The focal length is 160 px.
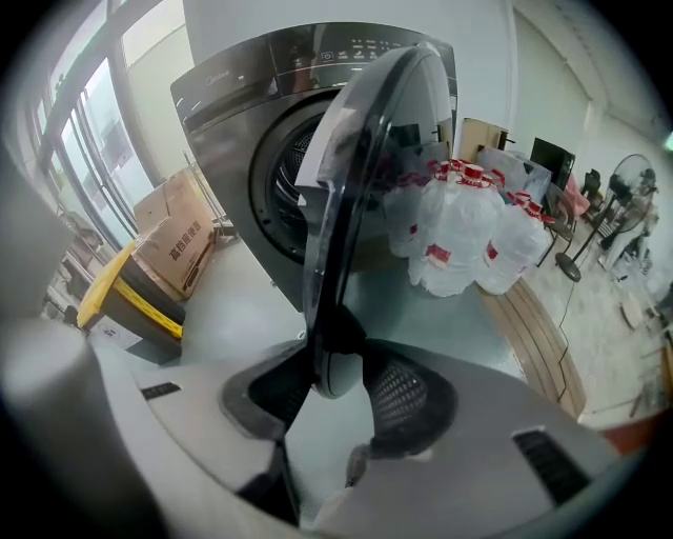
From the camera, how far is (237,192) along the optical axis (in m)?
0.297

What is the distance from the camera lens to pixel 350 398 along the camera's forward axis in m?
0.465

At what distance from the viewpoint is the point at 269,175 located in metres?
0.303

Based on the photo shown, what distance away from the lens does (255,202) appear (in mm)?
334

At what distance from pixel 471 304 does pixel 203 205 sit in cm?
201.7

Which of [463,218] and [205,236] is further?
[205,236]

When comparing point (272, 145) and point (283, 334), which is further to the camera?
point (283, 334)

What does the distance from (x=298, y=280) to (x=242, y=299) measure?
54.0 cm

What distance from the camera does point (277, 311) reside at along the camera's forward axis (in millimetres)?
762

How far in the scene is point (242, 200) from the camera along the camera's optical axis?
31.4 cm

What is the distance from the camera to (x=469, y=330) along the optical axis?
1.820 feet

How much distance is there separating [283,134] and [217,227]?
1427mm

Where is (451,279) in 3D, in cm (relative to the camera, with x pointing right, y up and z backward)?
(46.3, -6.6, -58.6)

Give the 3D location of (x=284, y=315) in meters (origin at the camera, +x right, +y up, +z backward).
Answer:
(-0.277, -0.255, -0.742)

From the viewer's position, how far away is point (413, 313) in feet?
2.120

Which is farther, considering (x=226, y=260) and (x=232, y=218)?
(x=226, y=260)

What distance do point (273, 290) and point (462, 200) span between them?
0.948 m
